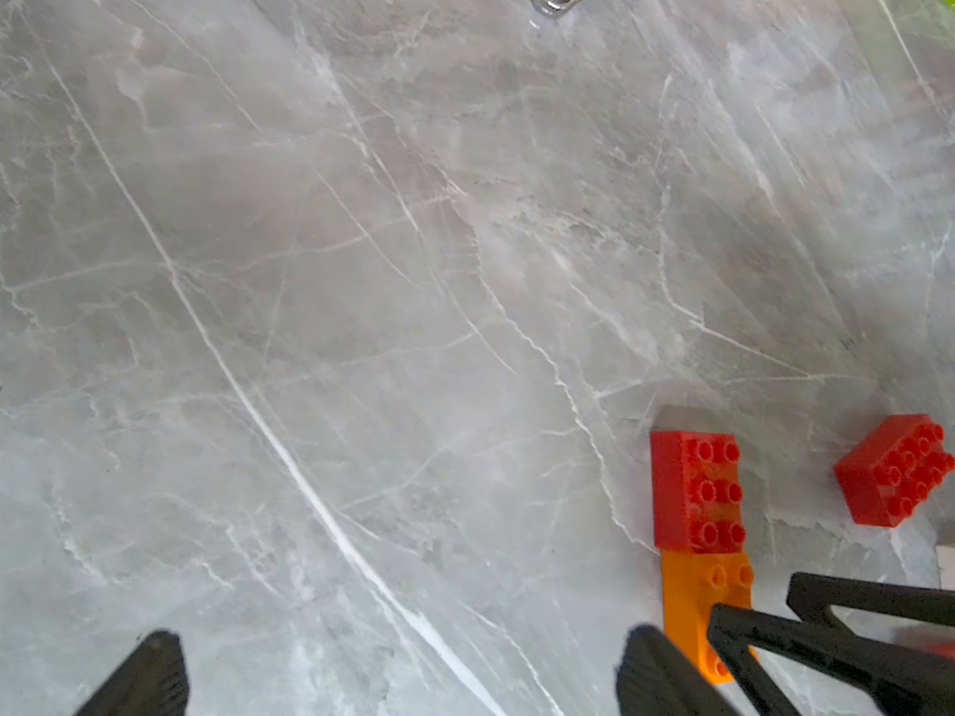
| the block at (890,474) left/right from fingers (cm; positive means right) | 25.2 |
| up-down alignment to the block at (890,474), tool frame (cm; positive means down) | 11.8 |
